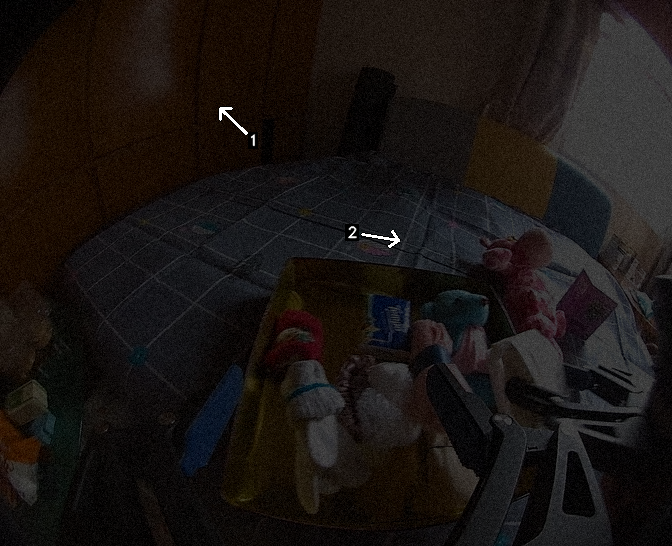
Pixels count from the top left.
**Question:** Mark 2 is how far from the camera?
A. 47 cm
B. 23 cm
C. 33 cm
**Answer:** A

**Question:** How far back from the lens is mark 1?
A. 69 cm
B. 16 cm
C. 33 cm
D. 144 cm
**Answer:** A

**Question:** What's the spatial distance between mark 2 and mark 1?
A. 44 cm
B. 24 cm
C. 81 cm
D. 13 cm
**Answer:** C

